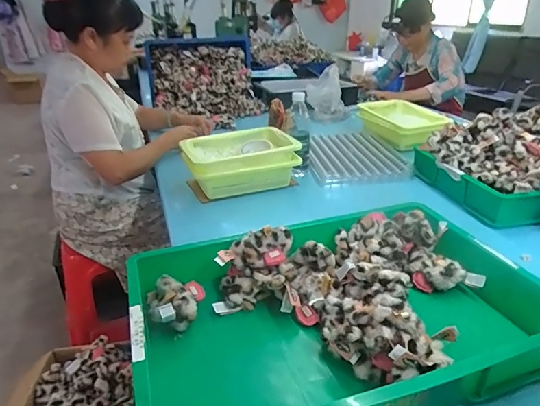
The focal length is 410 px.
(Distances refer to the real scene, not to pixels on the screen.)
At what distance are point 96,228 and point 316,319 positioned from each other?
3.147 ft

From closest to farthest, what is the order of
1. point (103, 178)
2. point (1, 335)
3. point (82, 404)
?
1. point (82, 404)
2. point (103, 178)
3. point (1, 335)

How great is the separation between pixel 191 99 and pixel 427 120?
3.143 ft

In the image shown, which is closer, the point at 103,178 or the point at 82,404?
the point at 82,404

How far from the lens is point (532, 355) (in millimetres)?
489

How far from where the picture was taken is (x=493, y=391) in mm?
498

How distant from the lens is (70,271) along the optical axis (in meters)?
1.450

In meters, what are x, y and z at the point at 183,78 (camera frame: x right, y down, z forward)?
(-0.392, -0.567, 1.863)

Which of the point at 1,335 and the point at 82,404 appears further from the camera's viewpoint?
the point at 1,335

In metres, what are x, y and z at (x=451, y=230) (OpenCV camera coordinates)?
(0.320, 0.048, 0.721)

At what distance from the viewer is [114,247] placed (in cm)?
137.6

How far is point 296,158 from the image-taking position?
105.3cm

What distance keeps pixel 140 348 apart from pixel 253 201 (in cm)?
61.9

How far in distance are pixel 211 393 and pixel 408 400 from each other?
0.241 meters

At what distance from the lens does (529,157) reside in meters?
0.908

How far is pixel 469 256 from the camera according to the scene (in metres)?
0.694

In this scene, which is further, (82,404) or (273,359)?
(82,404)

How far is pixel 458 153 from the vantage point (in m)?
0.999

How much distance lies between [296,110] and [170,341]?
2.495 ft

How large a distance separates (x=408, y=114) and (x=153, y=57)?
44.67 inches

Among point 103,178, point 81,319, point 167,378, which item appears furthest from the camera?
point 81,319

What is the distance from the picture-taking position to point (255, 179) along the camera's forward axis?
1.041 metres

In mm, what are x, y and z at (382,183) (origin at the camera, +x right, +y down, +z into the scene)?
(311, -54, 1133)
